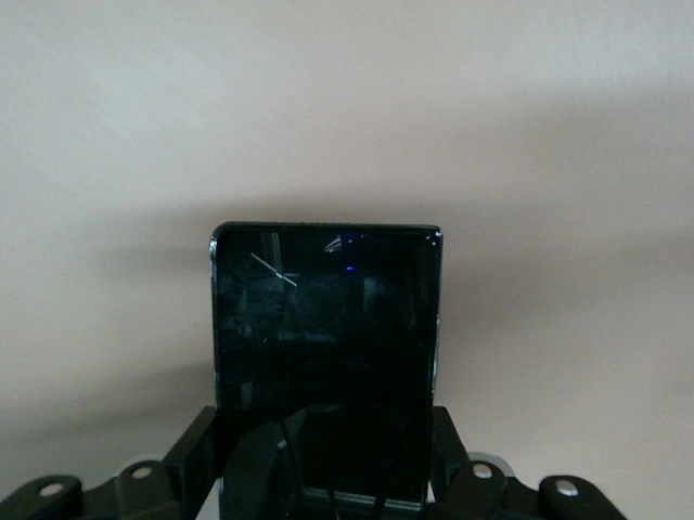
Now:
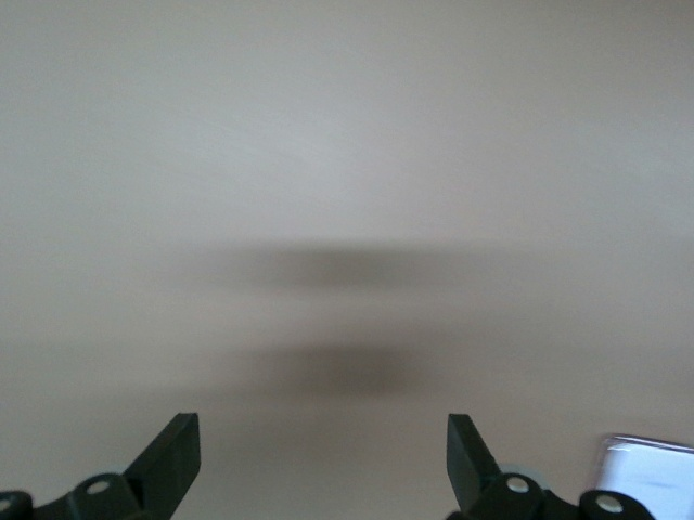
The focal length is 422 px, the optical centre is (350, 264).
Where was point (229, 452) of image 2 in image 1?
out of view
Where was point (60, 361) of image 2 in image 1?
out of view
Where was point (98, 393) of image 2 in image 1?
out of view
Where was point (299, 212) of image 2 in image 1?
out of view
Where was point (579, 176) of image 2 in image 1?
out of view
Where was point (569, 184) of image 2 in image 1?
out of view
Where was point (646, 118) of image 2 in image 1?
out of view
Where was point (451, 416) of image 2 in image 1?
on the gripper
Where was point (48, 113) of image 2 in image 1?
out of view
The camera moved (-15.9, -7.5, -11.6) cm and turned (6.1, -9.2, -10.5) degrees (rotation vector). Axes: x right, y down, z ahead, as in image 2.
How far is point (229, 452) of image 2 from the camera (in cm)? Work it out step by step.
Same point in image 1: out of view, so can't triangulate
Estimated depth ≈ 31.9 cm
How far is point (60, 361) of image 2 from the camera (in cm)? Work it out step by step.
Same point in image 1: out of view, so can't triangulate
Estimated depth ≈ 30.0 cm
